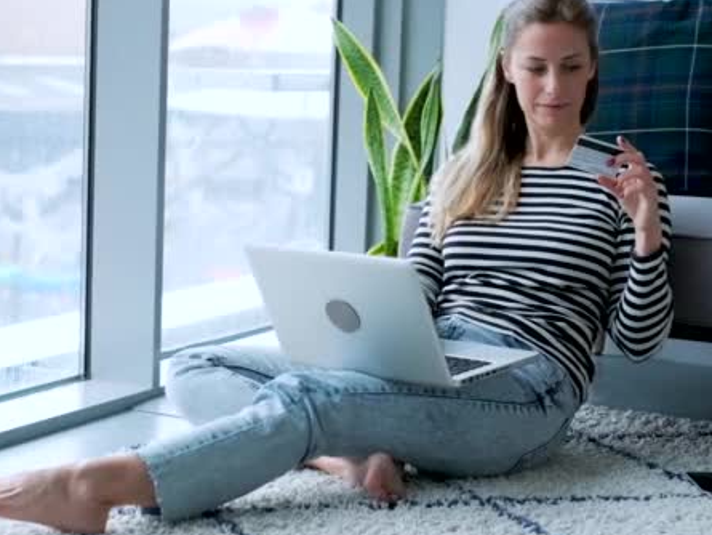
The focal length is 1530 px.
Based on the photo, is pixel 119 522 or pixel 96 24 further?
pixel 96 24

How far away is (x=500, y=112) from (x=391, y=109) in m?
1.13

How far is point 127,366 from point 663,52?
1291 mm

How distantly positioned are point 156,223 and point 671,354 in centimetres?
112

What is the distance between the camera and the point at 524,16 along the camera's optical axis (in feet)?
8.20

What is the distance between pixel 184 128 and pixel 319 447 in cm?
162

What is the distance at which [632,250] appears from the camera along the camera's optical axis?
7.90ft

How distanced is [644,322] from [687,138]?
0.83 m

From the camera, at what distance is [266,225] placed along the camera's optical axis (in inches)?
160

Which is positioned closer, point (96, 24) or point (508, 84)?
point (508, 84)

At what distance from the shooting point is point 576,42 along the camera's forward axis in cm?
249

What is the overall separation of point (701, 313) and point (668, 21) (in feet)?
2.72

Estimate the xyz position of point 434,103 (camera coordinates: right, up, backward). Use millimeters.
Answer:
(190, 398, -3714)

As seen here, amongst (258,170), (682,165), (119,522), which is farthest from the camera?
(258,170)

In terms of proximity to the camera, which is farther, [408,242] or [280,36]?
[280,36]

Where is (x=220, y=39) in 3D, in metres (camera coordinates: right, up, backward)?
(-0.33, 0.56, -3.74)

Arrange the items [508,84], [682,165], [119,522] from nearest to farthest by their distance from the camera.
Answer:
[119,522] → [508,84] → [682,165]

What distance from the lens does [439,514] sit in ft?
7.17

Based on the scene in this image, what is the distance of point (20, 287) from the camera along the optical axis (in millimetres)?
3044

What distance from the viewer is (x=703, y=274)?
2.61 meters

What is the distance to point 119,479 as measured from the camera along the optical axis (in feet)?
6.56

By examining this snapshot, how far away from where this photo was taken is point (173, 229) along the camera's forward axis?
11.9ft

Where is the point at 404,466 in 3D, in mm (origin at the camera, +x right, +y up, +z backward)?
(74, -307, -2356)
